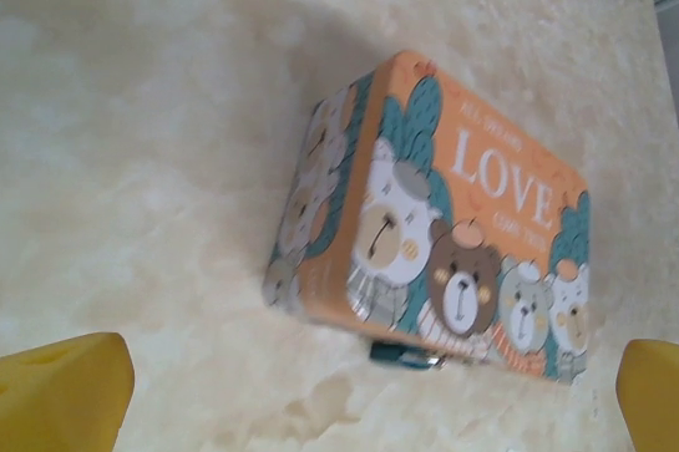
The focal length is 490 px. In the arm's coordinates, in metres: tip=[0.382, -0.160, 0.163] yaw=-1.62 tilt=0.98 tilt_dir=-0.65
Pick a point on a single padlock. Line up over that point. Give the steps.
Single padlock: at (404, 354)
Spot straight below the gripper: (142, 345)
Offset right in the picture ≈ 0.122 m
Offset up in the picture ≈ -0.005 m
Picture right, in the arm's axes = (cos(yaw), sin(yaw)) = (cos(-1.62), sin(-1.62)) = (-0.049, -0.999)
Picture up, in the arm's axes = (-sin(yaw), cos(yaw)) = (0.999, -0.049)
Move = offset right × picture right + offset up × picture up = 0.122 × (-0.049, -0.999) + (-0.005) × (0.999, -0.049) = (-0.011, -0.122) m
Target = tip + move = (0.382, -0.160) + (-0.011, -0.122) = (0.371, -0.282) m
Distance to move = √((-0.011)² + (-0.122)²) = 0.122 m
Lined up before the move (within 0.02 m)? 0.122 ≥ 0.02, so no
